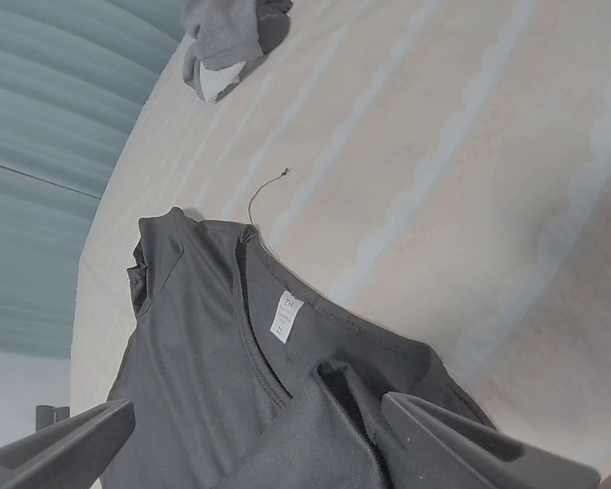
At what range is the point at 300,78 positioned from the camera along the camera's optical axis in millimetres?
260

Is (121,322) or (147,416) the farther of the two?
(121,322)

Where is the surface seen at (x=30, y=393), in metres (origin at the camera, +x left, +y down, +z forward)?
(2.127, 1.173, 1.274)

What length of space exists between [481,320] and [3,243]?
2.13 meters

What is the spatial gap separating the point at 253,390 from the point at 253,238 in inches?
4.78

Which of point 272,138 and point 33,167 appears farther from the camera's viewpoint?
point 33,167

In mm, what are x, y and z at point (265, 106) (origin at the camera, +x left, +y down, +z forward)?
(40, -153, 286)

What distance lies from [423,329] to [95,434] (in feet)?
0.46

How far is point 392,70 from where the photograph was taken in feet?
0.62

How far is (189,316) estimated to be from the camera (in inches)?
10.08

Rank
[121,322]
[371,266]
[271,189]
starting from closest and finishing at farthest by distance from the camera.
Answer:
[371,266] < [271,189] < [121,322]

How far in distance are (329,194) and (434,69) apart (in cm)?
11.5

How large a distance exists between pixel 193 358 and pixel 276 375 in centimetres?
10.8

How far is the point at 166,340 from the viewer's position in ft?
0.90

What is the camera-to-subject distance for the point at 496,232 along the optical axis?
122mm

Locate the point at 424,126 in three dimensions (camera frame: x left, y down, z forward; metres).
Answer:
(-0.075, -0.073, 0.162)

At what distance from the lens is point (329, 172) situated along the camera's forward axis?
20.1 cm

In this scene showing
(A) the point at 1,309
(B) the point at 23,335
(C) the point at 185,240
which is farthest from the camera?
(B) the point at 23,335

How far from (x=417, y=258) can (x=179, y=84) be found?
0.76 m

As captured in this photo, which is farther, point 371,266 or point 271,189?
point 271,189

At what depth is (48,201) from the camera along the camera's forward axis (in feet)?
3.69

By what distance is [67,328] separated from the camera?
1.64 meters

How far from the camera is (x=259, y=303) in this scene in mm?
202
